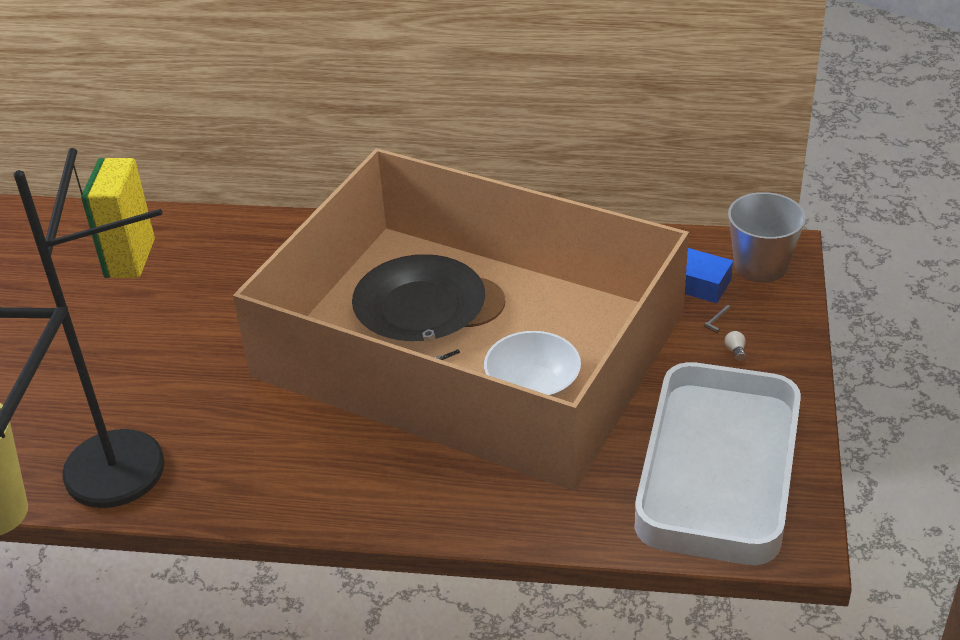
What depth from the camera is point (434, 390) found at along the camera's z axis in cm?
141.1

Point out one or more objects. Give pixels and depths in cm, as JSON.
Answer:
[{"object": "bulb", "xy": [736, 344], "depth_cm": 153.1}, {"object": "plate", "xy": [418, 297], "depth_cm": 162.6}]

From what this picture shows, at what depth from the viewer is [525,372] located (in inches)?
60.19

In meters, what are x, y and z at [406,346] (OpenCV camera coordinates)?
(-0.084, 0.030, 1.575)

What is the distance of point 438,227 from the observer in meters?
1.696

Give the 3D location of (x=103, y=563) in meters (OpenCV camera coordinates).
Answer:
(-0.667, 0.431, 2.453)

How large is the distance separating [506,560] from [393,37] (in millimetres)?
926

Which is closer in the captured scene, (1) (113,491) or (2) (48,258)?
(2) (48,258)

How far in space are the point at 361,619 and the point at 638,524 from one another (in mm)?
1097

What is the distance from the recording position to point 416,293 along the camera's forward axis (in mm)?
1632

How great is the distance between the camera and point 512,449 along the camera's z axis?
1411mm

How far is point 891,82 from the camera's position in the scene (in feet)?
11.506

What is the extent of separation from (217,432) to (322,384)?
0.124 meters

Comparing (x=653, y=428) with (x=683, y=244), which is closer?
(x=653, y=428)

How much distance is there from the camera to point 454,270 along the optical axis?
1.646 metres

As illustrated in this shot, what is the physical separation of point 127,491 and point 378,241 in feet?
1.554

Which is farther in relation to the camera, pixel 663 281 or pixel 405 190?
pixel 405 190

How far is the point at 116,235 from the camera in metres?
1.386
